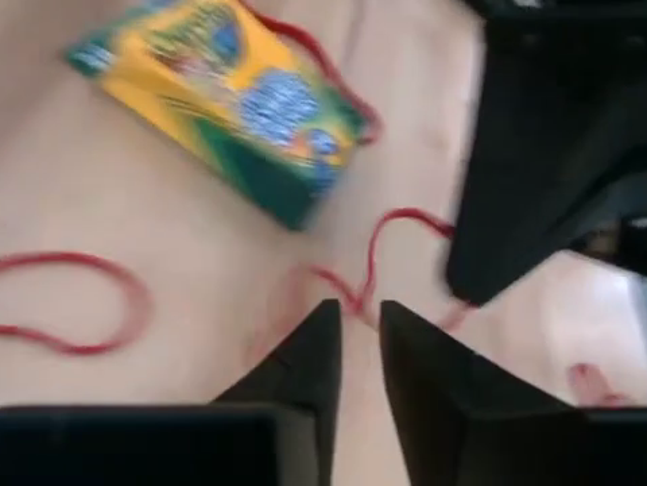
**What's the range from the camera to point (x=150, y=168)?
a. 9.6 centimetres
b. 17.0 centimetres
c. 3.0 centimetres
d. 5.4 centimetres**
b. 17.0 centimetres

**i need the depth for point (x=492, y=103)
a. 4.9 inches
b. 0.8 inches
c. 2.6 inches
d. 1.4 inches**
a. 4.9 inches

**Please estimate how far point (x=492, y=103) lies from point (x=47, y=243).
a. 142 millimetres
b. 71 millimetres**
a. 142 millimetres

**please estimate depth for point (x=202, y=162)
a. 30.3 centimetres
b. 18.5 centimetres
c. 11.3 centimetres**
b. 18.5 centimetres

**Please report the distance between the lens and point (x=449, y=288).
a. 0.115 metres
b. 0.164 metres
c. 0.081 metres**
a. 0.115 metres

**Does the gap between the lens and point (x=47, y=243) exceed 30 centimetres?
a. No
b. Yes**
a. No

